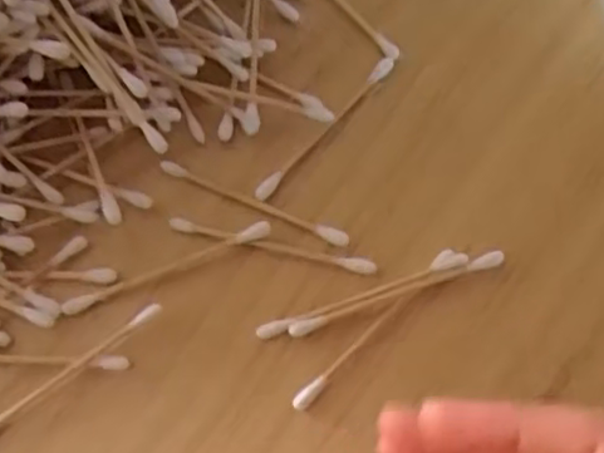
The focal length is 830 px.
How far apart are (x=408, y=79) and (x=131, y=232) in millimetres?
112

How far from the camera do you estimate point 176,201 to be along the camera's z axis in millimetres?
288

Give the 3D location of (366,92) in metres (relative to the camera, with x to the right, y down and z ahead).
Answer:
(0.023, -0.048, 0.297)

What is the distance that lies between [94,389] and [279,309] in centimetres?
6.4

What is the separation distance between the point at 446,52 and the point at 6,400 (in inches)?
7.55

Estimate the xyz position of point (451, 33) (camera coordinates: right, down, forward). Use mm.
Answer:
(55, -71, 305)

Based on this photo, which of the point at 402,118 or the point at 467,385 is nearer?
the point at 467,385

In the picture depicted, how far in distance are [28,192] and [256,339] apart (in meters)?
0.094

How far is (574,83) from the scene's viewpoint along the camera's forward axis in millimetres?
296

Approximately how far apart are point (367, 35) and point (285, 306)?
10.7cm

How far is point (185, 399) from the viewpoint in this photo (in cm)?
26.5

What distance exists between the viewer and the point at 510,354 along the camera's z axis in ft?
0.855

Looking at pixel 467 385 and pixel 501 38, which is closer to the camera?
pixel 467 385

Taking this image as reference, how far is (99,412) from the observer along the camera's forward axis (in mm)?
264

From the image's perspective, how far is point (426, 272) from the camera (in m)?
0.272

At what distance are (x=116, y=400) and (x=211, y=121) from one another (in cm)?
10.1

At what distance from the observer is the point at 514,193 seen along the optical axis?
11.10 inches

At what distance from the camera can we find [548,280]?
271mm

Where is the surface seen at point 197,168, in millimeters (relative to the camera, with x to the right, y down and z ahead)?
(-36, -20, 293)

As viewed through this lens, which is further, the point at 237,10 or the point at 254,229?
the point at 237,10

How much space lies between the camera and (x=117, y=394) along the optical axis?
0.872ft
